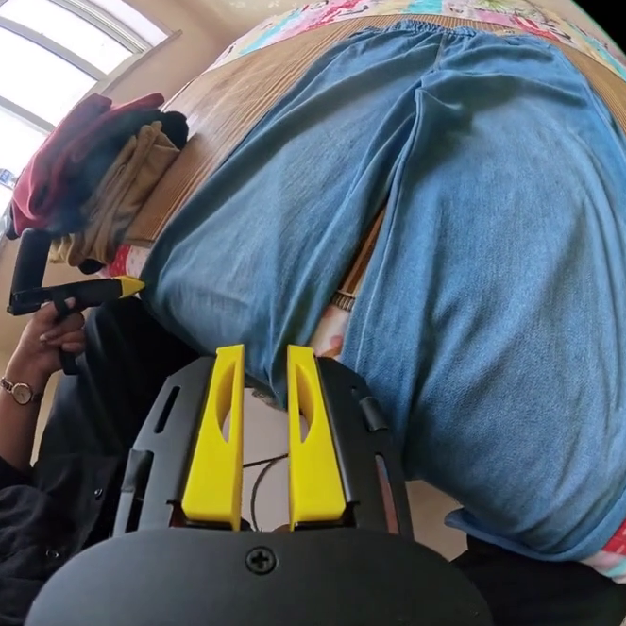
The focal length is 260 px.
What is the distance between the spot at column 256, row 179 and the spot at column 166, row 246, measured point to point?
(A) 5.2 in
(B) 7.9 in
A

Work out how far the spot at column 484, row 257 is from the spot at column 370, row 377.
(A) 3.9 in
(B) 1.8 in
A

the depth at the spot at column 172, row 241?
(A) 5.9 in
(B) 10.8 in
B

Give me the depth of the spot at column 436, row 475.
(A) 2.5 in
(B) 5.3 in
B

